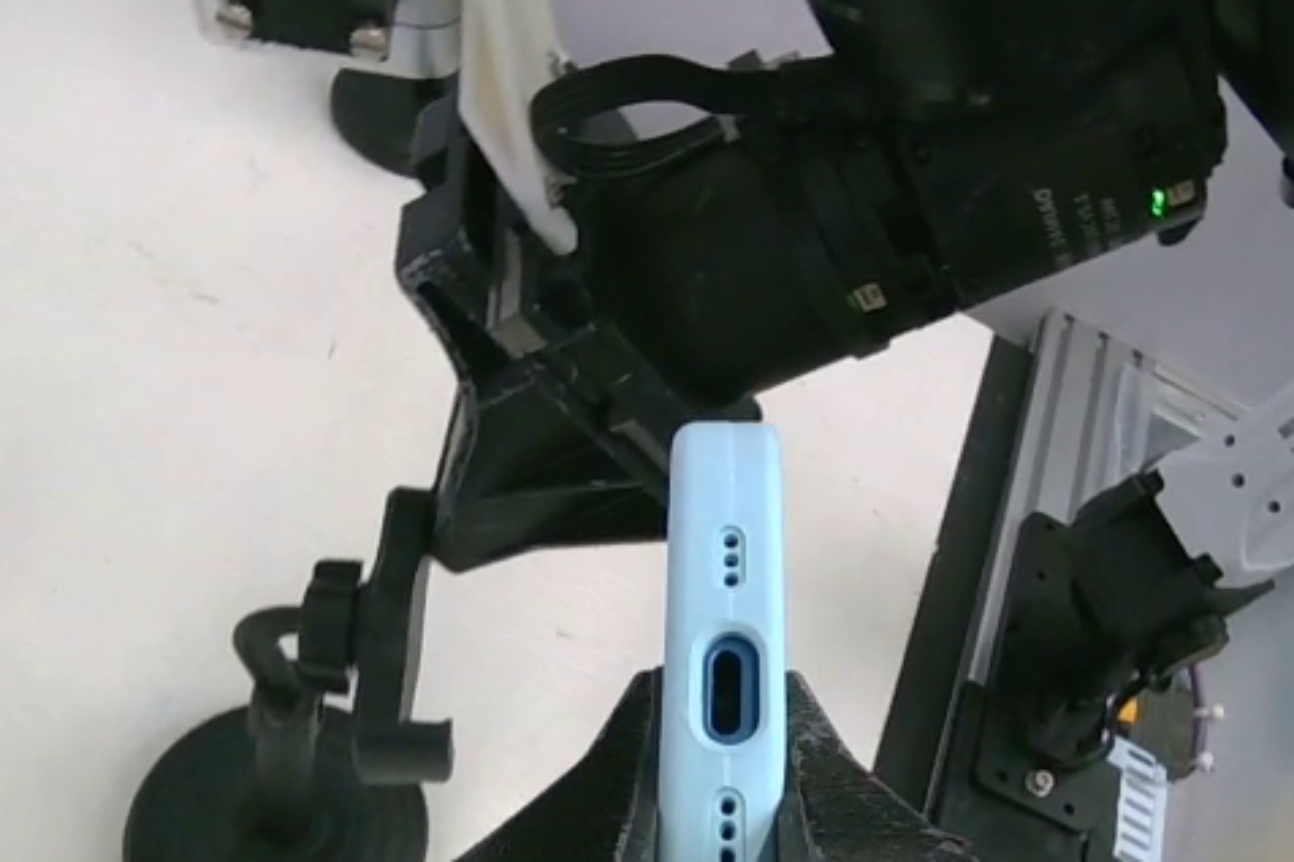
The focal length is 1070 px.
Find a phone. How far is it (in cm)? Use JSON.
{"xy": [725, 716], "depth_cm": 10.8}
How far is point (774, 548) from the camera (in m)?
0.114
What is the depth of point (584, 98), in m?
0.189
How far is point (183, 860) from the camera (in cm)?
39.1
